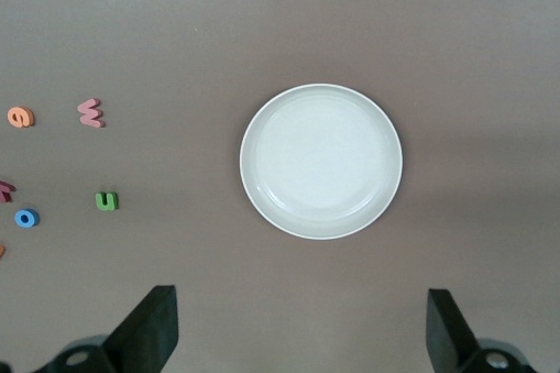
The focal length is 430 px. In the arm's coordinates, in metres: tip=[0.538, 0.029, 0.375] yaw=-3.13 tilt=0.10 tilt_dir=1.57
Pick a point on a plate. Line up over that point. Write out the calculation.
Plate: at (320, 147)
Where the gripper would land: (322, 128)
Offset right in the image ≈ -0.002 m
Offset up in the image ≈ -0.025 m
Image right, in the arm's axes = (cos(yaw), sin(yaw)) = (cos(-3.13), sin(-3.13)) = (-1.000, -0.012)
Image up, in the arm's axes = (-sin(yaw), cos(yaw)) = (0.012, -1.000)
Move = offset right × image right + offset up × image up = -0.002 × (-1.000, -0.012) + (-0.025) × (0.012, -1.000) = (0.002, 0.025) m
New position = tip + move = (0.538, 0.029) + (0.002, 0.025) = (0.540, 0.054) m
Distance to move = √(0.002² + 0.025²) = 0.025 m
Lined up before the move (within 0.02 m)? 0.025 ≥ 0.02, so no
